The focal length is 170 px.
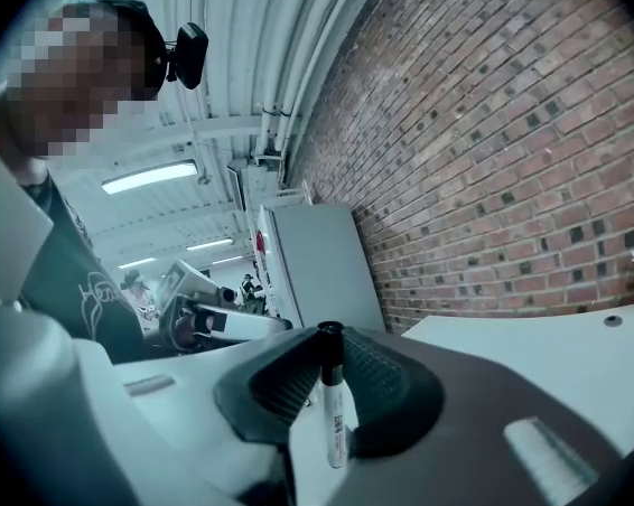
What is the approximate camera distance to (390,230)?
34.11 inches

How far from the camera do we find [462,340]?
42.1 centimetres

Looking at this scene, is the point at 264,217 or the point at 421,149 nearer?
the point at 421,149

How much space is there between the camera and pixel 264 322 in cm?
15.1

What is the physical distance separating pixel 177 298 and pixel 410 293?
37.45 inches

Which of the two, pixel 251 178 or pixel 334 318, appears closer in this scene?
pixel 334 318

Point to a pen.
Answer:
(333, 406)

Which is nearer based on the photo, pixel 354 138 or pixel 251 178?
pixel 354 138

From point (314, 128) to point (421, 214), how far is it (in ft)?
4.376

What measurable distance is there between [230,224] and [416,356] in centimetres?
402.4

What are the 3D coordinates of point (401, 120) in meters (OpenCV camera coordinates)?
(0.385, -0.615, 0.597)

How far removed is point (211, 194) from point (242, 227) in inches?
39.37

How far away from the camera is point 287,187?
253.2 centimetres

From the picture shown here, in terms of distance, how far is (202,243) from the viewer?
342.8cm

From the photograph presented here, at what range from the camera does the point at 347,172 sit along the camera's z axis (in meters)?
1.090

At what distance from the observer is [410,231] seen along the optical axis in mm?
743

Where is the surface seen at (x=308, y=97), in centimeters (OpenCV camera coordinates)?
(-10.2, -143.5, 122.2)

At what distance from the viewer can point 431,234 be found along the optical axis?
64.1 cm
